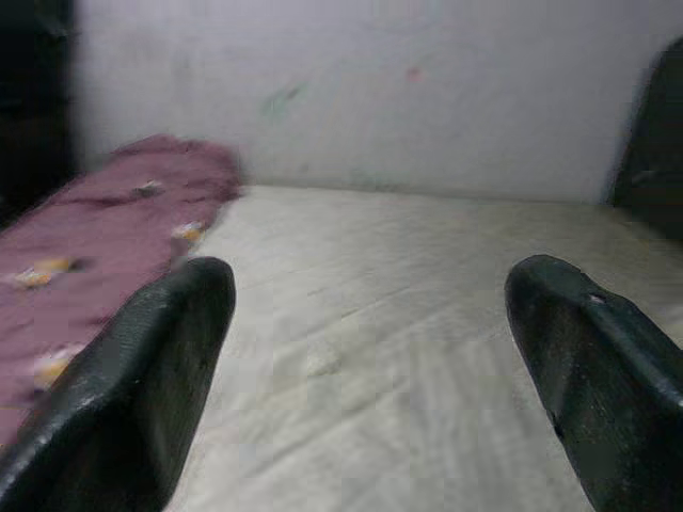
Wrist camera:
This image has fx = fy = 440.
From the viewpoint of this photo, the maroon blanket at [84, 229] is 40.4 in away.
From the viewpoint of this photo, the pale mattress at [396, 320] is 31.9 in away.
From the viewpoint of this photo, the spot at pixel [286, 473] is 20.4 in away.
